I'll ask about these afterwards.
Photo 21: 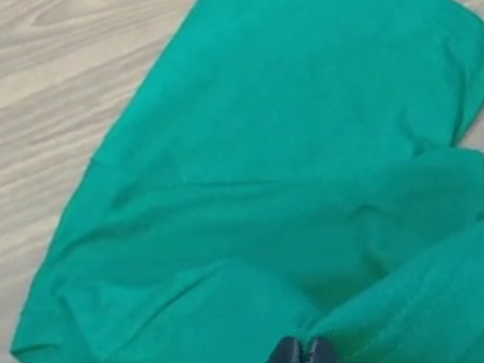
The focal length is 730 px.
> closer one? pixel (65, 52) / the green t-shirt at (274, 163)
The green t-shirt at (274, 163) is nearer.
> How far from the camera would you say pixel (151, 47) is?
43.9 cm, roughly.
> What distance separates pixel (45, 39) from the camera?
Its depth is about 46.7 cm.
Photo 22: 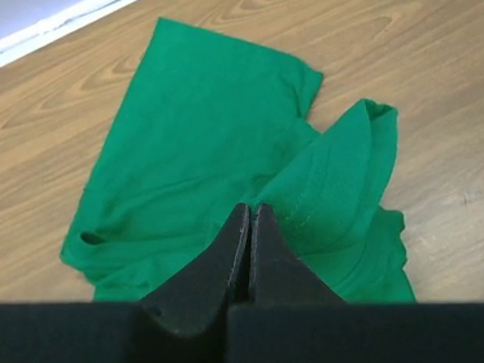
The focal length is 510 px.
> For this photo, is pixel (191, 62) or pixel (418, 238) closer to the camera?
The nearer one is pixel (418, 238).
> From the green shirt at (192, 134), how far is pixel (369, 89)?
I get 15.9 cm.
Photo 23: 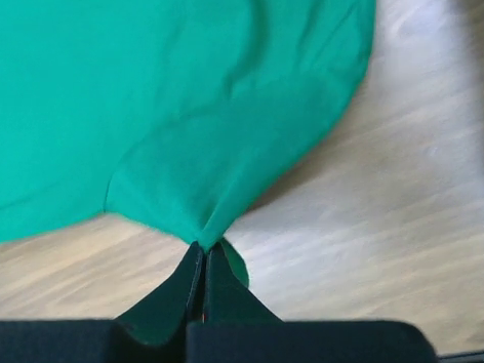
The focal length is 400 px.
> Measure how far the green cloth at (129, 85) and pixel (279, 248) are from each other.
15.8 cm
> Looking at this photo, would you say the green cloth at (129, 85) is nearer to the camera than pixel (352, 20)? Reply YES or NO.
NO
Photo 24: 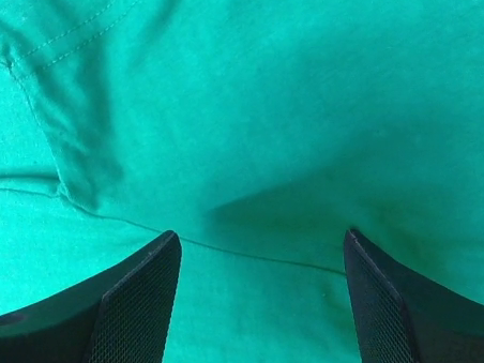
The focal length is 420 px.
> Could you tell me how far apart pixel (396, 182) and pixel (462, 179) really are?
Roughly 2.0 cm in a straight line.
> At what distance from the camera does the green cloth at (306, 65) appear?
Estimated at 13.6 cm.
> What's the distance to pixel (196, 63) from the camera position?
The depth is 15.0 cm.
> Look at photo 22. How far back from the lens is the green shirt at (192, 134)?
Looks like 45.7 cm.
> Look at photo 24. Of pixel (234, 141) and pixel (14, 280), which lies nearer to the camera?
Pixel (234, 141) is nearer the lens.
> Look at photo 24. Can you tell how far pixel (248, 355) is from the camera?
About 18.3 cm from the camera.
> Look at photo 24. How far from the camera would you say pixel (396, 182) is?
About 13.6 cm.
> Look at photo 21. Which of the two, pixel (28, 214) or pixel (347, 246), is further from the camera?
Pixel (28, 214) is further.
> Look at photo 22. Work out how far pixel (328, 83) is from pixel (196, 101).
About 12.0 cm.
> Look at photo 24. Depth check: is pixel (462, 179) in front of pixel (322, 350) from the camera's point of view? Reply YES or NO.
YES
